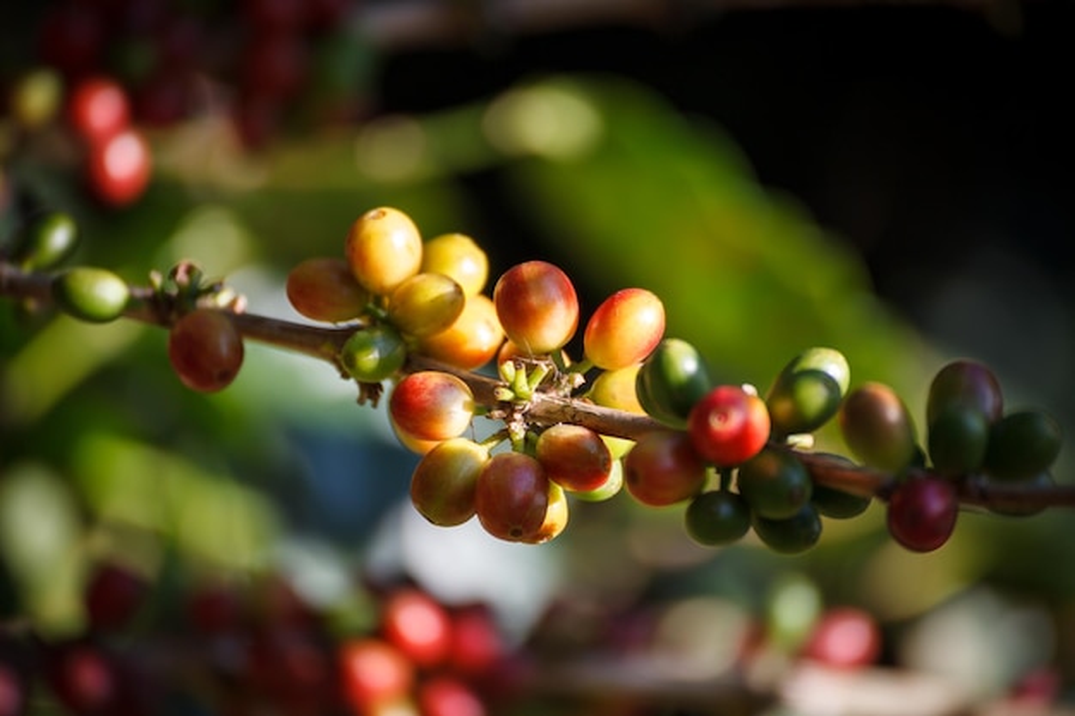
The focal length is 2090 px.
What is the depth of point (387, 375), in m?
0.359
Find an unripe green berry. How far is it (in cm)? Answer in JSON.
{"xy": [878, 428], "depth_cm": 34.3}
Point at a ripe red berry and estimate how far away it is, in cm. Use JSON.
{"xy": [728, 424], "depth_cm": 33.1}
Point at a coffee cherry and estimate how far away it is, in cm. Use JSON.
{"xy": [536, 306], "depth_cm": 34.8}
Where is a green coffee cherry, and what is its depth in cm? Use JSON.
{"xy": [807, 392], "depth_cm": 34.1}
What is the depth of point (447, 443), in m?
0.348
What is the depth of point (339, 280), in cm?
37.0
